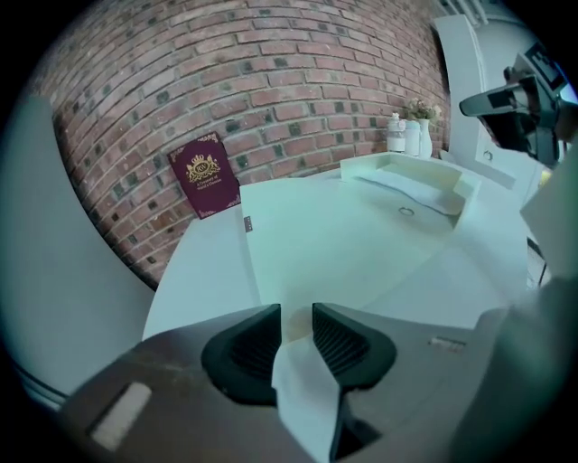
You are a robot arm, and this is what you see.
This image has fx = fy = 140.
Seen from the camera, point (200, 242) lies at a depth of 28.1 centimeters.
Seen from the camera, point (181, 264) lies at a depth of 23.4 centimeters.
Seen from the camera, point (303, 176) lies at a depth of 48.0 centimeters.
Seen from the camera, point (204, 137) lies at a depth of 27.0 centimeters.
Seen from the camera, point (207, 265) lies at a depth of 21.9 centimeters.
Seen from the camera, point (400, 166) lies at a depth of 33.5 centimeters.
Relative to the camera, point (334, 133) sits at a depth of 42.1 centimeters.
